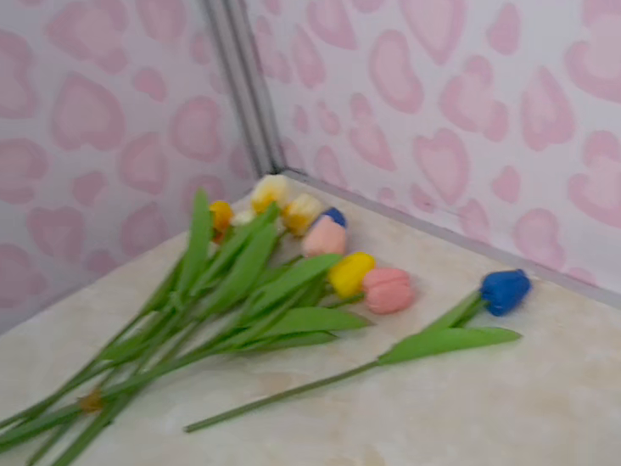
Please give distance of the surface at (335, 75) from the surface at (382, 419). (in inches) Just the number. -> 14.7
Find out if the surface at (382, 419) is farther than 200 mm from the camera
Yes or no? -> Yes.
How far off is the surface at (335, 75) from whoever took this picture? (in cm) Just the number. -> 64.7
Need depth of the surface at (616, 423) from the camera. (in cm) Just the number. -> 33.6
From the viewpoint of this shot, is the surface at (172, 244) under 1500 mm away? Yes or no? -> Yes.
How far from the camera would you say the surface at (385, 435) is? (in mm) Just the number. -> 382
